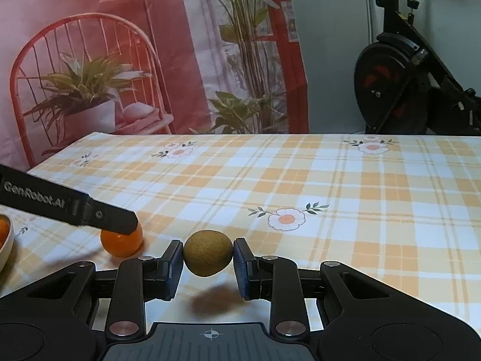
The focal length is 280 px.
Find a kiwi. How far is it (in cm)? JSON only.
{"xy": [207, 250], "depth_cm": 13.4}
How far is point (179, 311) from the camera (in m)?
0.168
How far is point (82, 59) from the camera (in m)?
0.619
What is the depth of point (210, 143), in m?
0.418
